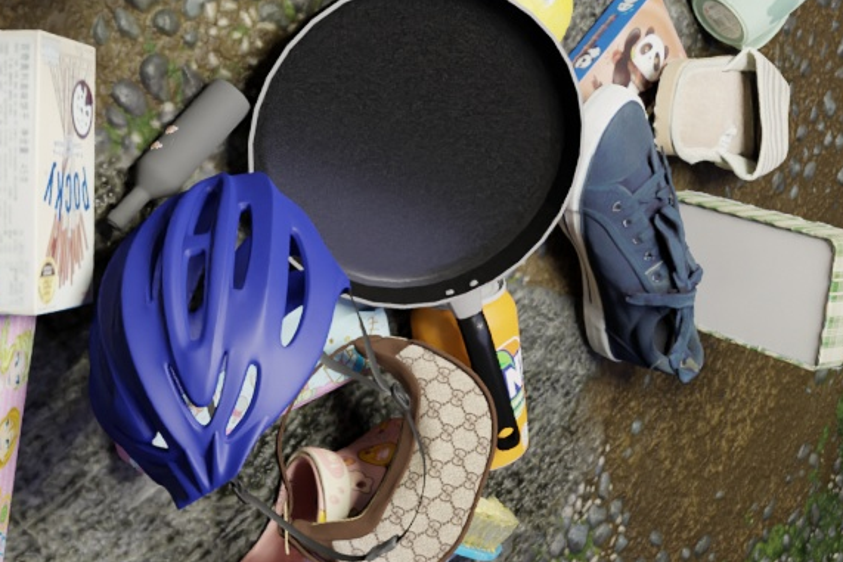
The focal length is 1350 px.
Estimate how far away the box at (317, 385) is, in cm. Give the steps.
Edge pixels: (114, 449), (386, 313)
True size across the view: about 20.3 cm
Size in pixels = sqrt((386 - 114)^2 + (449 - 313)^2) = 304 px
Distance = focal length * true size / size in pixels = 1350 * 20.3 / 304 = 90.1 cm
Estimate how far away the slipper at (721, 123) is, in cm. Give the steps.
Edge pixels: (652, 111), (789, 111)
True size across the view: about 11.9 cm
Size in pixels = 789 - 652 = 137 px
Distance = focal length * true size / size in pixels = 1350 * 11.9 / 137 = 117.3 cm
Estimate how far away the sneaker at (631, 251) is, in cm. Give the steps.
Edge pixels: (616, 84), (678, 379)
True size across the view: about 24.0 cm
Size in pixels = sqrt((678 - 616)^2 + (379 - 84)^2) = 301 px
Distance = focal length * true size / size in pixels = 1350 * 24.0 / 301 = 107.6 cm
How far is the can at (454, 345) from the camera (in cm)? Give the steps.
Edge pixels: (443, 308), (499, 469)
True size across the view: about 12.8 cm
Size in pixels = sqrt((499 - 443)^2 + (469 - 308)^2) = 170 px
Distance = focal length * true size / size in pixels = 1350 * 12.8 / 170 = 101.6 cm
